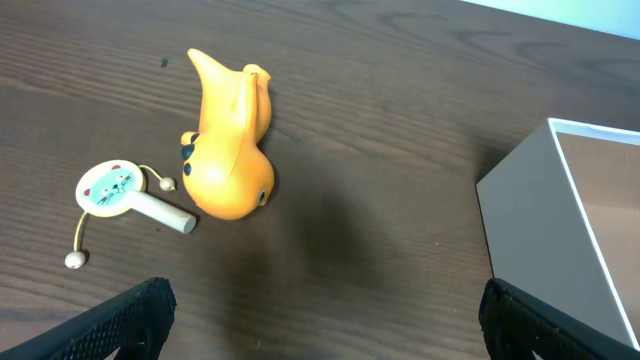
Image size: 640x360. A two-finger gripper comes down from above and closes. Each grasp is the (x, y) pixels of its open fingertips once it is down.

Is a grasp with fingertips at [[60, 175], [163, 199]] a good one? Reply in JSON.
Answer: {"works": false, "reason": "finger_hits_object"}

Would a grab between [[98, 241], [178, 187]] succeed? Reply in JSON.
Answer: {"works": false, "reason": "blocked"}

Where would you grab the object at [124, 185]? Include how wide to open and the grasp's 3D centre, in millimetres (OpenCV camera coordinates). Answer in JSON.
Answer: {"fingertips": [[113, 229], [126, 154]], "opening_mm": 71, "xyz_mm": [-167, 8, 267]}

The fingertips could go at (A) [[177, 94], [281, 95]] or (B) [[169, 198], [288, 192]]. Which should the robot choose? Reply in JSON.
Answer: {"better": "A", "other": "off_balance"}

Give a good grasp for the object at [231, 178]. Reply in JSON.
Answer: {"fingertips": [[185, 132], [271, 123]]}

